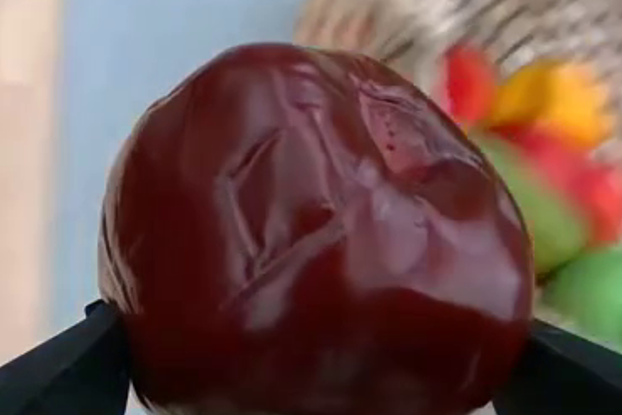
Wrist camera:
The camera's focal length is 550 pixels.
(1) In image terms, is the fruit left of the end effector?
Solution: Yes
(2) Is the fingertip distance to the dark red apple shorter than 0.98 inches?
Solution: No
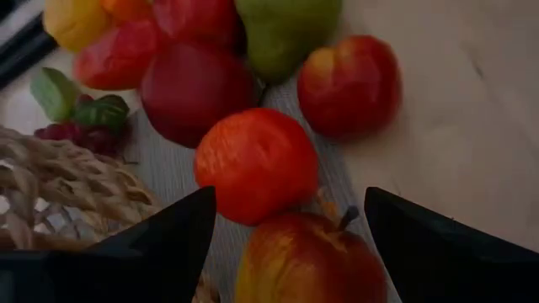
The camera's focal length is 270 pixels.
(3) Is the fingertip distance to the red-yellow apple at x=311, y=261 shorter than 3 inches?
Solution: Yes
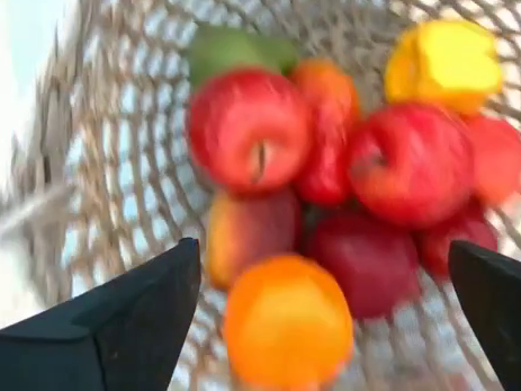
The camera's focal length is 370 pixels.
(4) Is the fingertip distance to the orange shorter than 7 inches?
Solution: Yes
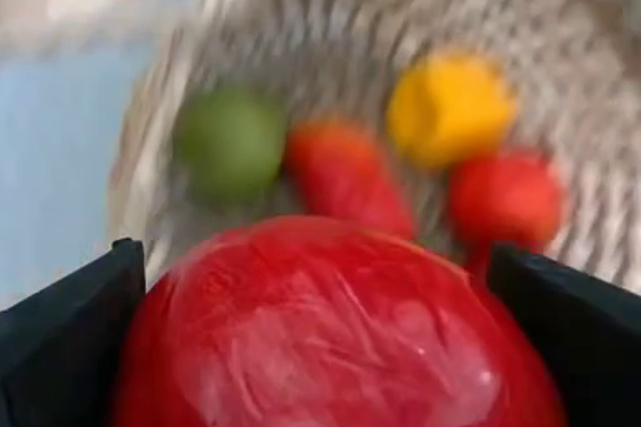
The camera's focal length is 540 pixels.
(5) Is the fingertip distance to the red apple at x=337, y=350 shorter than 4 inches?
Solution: Yes
